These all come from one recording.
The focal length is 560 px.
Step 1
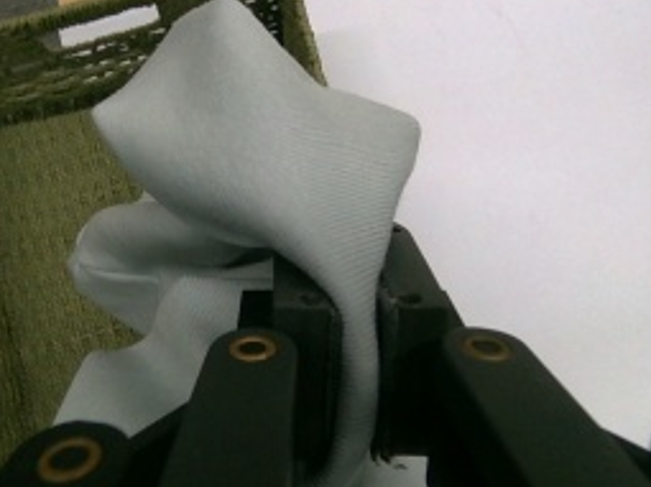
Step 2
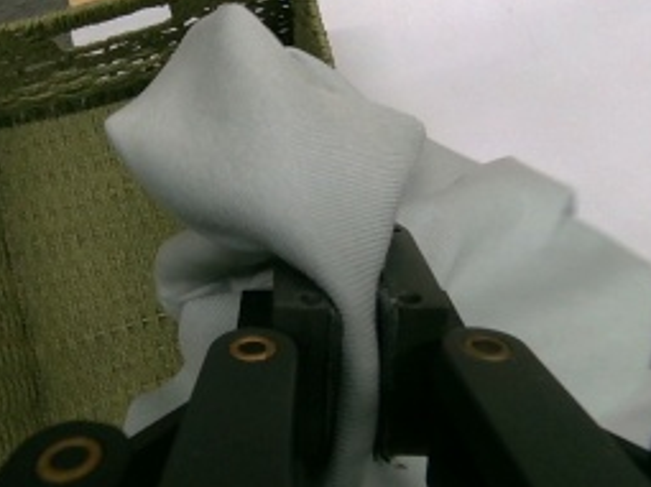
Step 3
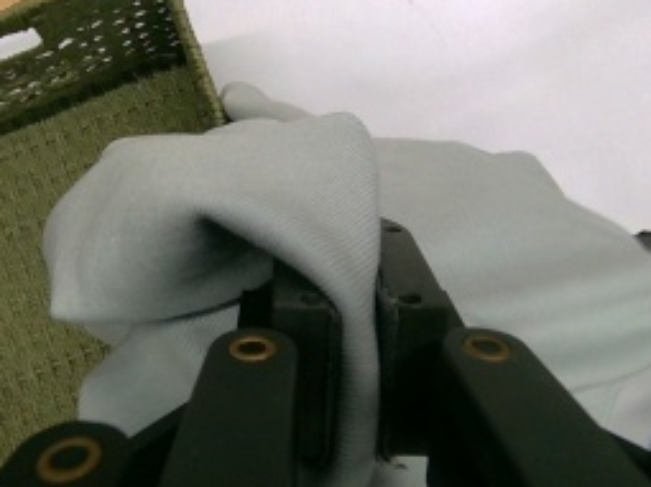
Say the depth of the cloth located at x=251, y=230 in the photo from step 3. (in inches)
3.4
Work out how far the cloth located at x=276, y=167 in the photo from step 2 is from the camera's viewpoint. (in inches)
3.5
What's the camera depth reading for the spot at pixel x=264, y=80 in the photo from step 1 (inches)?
3.7
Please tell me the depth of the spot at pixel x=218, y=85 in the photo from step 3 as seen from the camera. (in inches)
16.4
